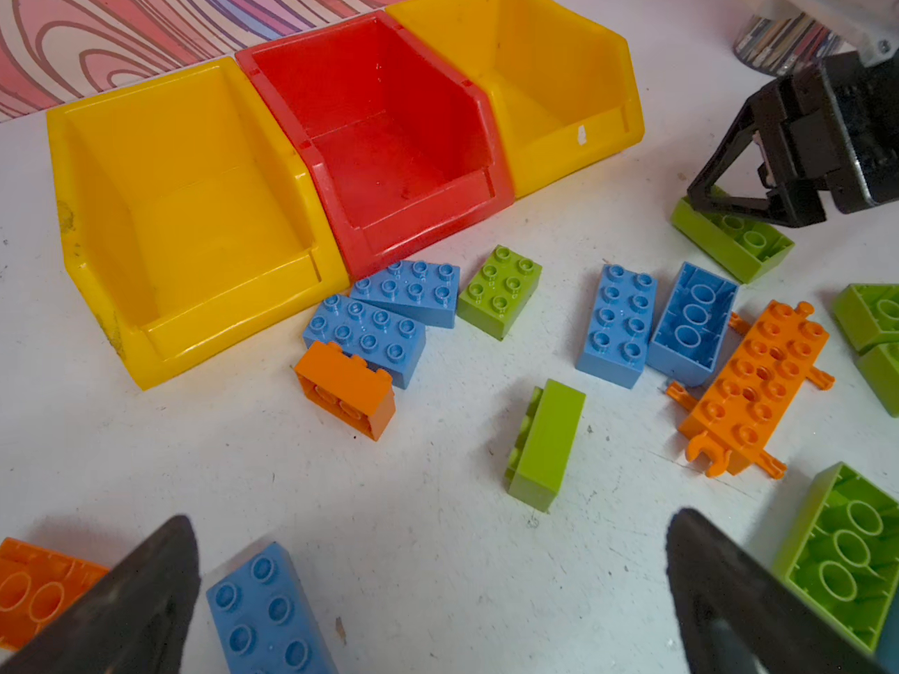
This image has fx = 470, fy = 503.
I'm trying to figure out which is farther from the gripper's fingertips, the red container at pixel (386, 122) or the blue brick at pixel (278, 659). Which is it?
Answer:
red container
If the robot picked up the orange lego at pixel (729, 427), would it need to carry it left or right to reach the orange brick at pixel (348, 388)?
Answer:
left
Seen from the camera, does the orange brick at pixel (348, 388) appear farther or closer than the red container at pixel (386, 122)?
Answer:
closer
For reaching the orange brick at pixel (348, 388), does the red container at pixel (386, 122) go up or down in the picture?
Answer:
down
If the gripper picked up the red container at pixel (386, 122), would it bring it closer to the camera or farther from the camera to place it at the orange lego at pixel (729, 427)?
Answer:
closer
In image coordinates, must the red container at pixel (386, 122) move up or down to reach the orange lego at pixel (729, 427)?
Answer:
down
